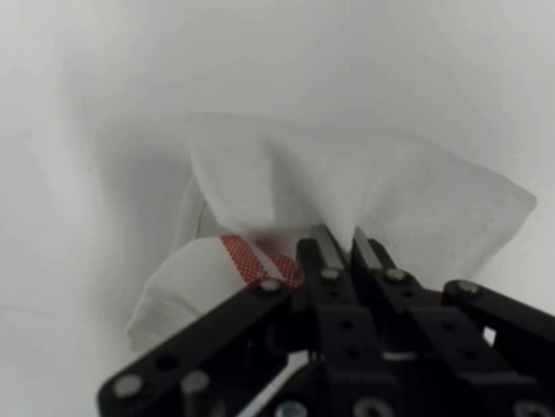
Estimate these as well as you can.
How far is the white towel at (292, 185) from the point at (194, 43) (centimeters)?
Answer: 12.0 cm
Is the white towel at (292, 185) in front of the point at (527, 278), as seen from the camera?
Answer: yes
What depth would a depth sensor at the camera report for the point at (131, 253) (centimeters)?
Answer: 26.3 cm
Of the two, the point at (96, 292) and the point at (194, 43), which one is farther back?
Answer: the point at (96, 292)
